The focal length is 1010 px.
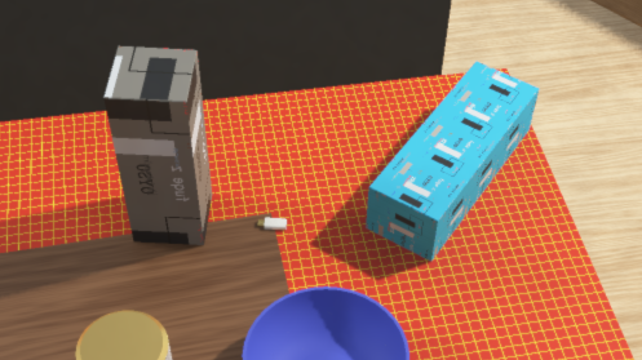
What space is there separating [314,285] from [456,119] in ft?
0.78

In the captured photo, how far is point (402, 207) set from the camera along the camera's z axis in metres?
0.99

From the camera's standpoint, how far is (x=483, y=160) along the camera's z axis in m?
1.03

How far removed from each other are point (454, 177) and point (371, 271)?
0.415 feet

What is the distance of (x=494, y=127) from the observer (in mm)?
1060

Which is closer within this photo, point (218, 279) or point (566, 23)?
point (218, 279)

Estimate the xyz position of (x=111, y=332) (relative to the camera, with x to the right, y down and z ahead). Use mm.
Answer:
(-171, 125, 832)

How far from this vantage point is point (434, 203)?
3.241ft

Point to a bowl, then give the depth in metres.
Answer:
[326,359], 0.939 metres

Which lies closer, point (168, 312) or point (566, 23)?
point (168, 312)

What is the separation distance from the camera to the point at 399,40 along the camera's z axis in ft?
4.94

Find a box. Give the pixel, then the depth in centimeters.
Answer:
[160,143], 92.3 centimeters

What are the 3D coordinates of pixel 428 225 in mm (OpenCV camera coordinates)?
(105, 44, 986)

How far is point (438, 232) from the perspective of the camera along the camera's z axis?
99.5cm

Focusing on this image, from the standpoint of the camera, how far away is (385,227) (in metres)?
1.03

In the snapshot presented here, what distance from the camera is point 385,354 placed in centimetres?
92.7

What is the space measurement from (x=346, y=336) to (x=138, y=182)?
245 millimetres

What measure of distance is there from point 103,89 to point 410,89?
50.7 cm
